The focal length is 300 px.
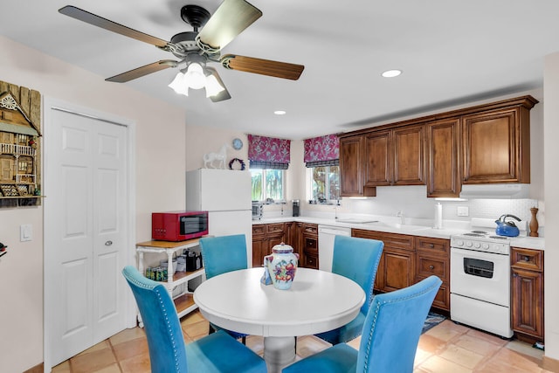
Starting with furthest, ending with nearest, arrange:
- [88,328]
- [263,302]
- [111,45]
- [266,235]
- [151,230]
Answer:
[266,235] > [151,230] > [88,328] > [111,45] > [263,302]

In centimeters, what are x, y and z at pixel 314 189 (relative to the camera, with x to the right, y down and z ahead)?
(64, 5, 563)

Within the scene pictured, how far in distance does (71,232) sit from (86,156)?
65cm

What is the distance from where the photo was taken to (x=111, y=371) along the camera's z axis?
227 cm

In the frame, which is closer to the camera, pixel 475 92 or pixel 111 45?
pixel 111 45

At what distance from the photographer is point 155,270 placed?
3.03m

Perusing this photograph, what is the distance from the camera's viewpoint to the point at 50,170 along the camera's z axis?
7.56 ft

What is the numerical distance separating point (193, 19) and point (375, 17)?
104 centimetres

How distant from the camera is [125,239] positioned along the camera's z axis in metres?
2.95

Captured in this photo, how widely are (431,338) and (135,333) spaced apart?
277 cm

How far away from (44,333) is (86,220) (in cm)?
88

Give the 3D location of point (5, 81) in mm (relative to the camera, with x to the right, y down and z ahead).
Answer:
(-1826, -699, 2010)

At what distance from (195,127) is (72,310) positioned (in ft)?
9.13

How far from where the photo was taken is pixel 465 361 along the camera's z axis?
7.88 ft

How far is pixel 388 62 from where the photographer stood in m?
2.36

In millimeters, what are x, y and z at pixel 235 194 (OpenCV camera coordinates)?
(-586, 104, 4000)

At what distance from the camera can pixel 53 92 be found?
91.0 inches

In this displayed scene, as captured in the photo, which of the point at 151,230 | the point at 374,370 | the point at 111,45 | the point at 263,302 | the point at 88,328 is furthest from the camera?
the point at 151,230

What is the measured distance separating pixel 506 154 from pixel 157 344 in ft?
10.9

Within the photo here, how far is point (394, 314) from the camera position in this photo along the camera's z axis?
44.8 inches

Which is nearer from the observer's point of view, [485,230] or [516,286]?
[516,286]

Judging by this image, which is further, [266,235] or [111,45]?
[266,235]

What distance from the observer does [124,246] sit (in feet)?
9.66
